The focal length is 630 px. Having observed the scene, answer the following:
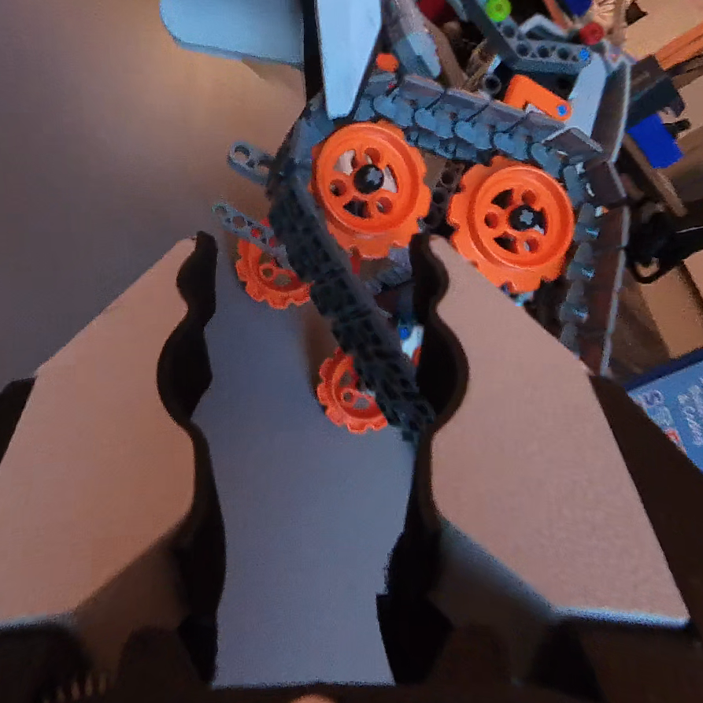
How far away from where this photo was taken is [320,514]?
10.06 inches

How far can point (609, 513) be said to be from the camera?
76 mm

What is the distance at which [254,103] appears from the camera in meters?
0.35

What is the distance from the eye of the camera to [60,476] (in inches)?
3.04

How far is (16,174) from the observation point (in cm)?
20.7

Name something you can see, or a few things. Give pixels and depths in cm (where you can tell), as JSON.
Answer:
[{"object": "big orange wheels", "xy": [369, 186], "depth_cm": 16.0}, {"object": "small orange cog", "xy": [349, 394]}]

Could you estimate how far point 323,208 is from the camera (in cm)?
15.5

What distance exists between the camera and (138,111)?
0.27m

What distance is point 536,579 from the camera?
0.07 m
